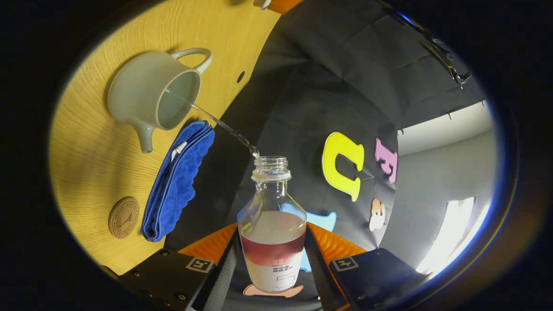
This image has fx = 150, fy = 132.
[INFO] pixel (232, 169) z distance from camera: 49.4cm
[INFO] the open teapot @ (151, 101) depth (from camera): 7.2cm
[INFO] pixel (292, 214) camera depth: 10.4cm
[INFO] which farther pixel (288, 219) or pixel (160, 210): pixel (160, 210)
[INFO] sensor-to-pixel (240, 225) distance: 10.5cm
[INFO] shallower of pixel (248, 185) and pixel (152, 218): pixel (152, 218)
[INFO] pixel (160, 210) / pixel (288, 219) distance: 26.7cm
